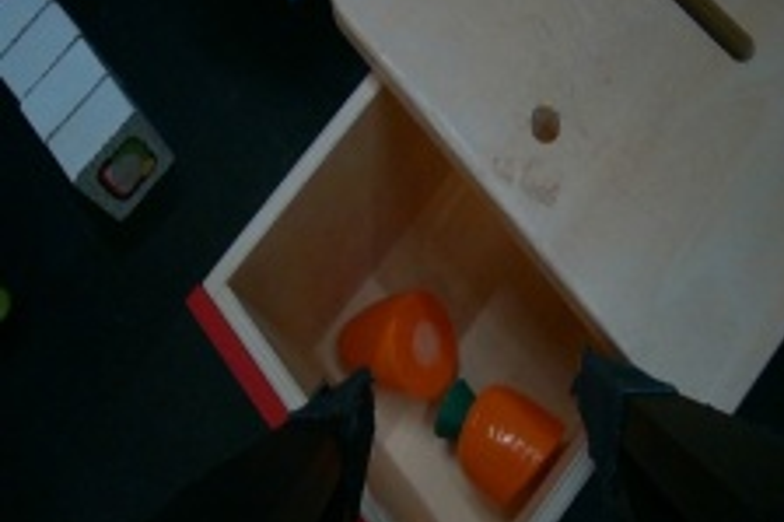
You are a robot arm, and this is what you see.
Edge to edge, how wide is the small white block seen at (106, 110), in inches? Somewhere near 0.8 inches.
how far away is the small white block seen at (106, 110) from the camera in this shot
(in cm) 25.0 centimetres from the camera.
